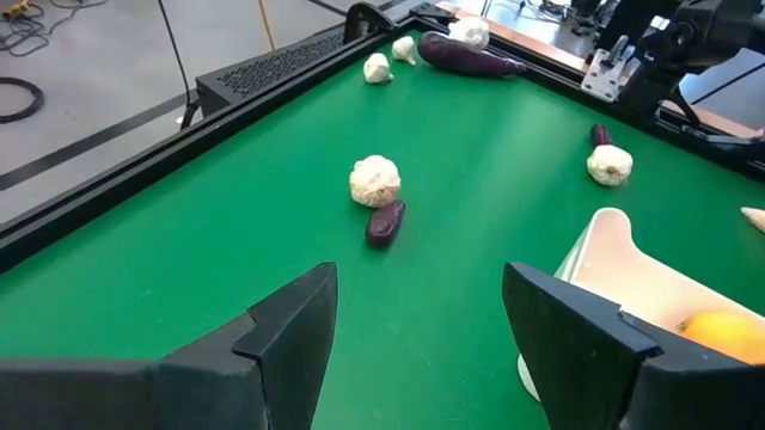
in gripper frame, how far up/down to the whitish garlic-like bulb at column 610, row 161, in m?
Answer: Down 0.031 metres.
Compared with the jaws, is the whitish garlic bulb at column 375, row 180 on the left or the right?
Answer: Left.
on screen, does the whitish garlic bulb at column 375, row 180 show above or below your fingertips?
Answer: Above.
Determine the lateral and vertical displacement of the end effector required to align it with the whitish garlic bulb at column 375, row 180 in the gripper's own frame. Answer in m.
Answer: Left 0.019 metres and down 0.028 metres.
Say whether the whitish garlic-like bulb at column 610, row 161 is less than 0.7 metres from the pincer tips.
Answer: Yes.
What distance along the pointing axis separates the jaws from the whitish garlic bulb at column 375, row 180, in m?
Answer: Around 0.228 metres.
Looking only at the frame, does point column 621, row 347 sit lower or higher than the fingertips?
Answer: Lower.
